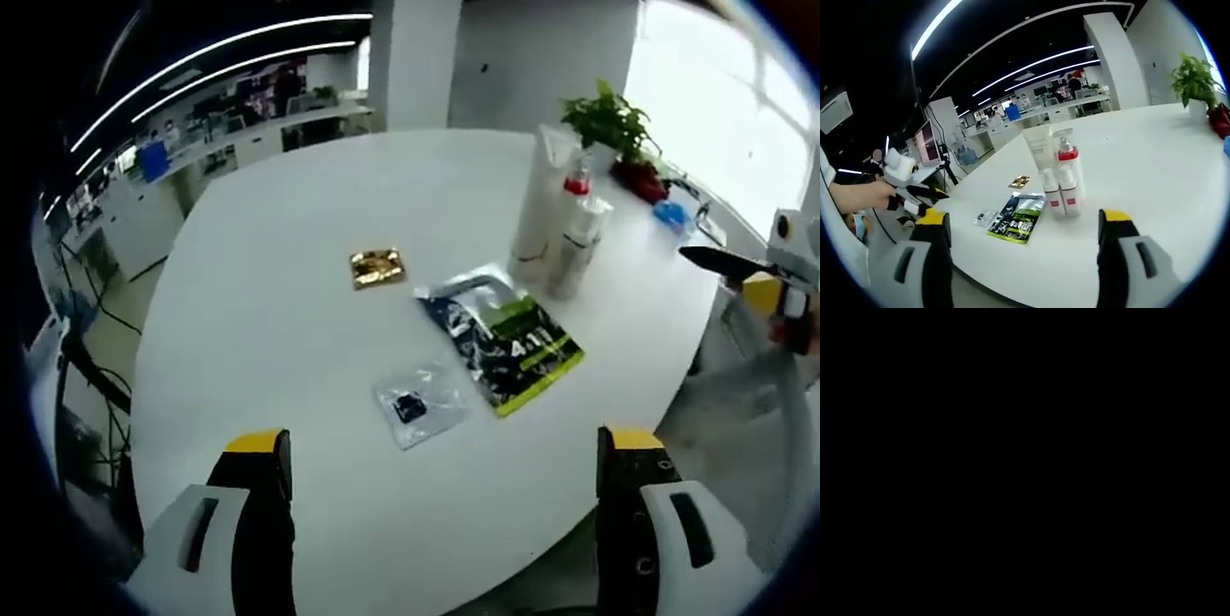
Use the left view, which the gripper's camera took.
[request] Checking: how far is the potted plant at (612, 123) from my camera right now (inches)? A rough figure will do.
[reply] 24 inches
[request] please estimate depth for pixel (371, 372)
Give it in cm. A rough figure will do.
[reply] 23 centimeters
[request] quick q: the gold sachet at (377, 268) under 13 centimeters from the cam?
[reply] no
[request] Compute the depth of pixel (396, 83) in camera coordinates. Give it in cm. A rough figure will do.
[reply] 180 centimeters
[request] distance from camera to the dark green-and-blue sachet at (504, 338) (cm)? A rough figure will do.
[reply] 26 centimeters
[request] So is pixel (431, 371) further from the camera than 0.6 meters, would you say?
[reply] no
